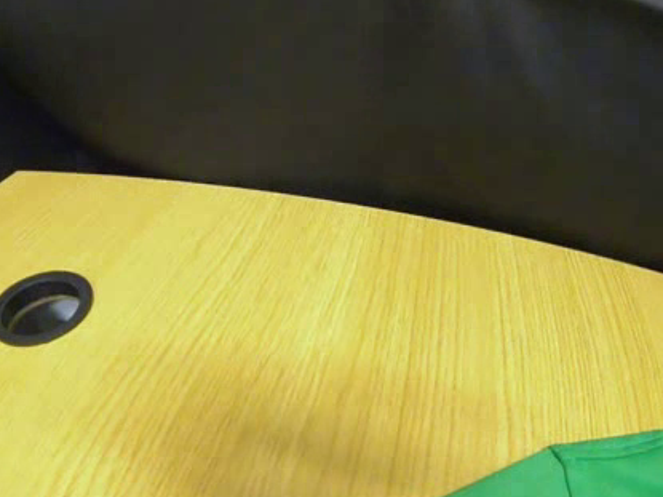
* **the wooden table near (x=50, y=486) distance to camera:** 5 inches
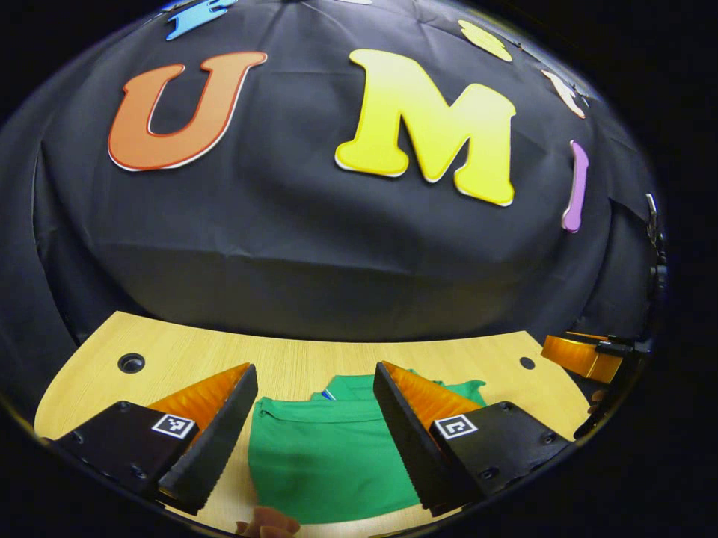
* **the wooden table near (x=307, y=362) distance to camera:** 15 inches
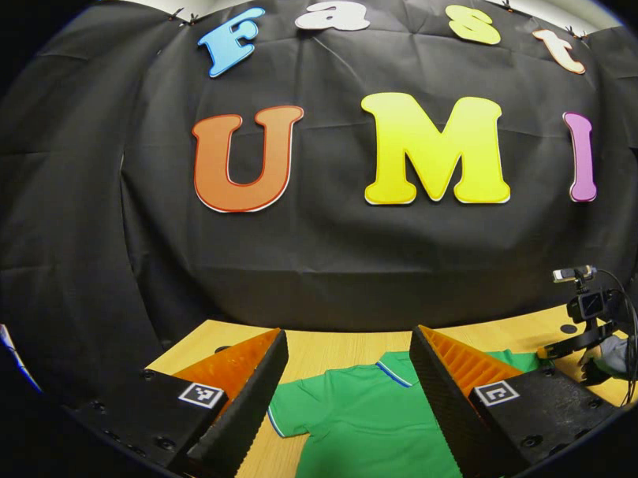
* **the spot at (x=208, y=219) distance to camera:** 24 inches
